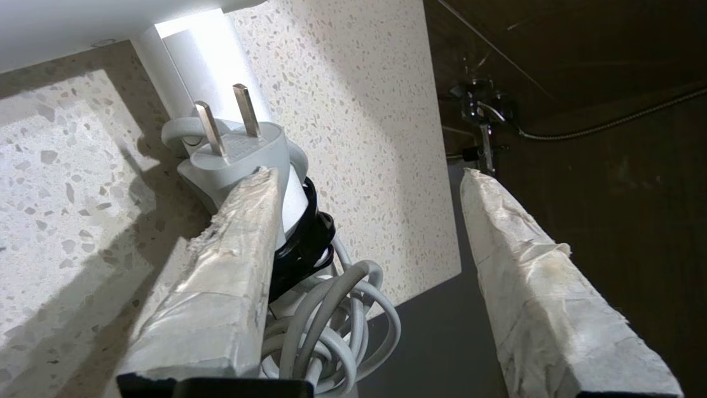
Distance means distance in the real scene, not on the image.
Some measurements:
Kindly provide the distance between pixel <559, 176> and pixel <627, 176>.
Close to 150 mm.
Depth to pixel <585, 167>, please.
I'd say 1078 mm.
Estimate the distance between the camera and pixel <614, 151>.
Estimated at 1042 mm.
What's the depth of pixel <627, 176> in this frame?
I'd estimate 1032 mm.
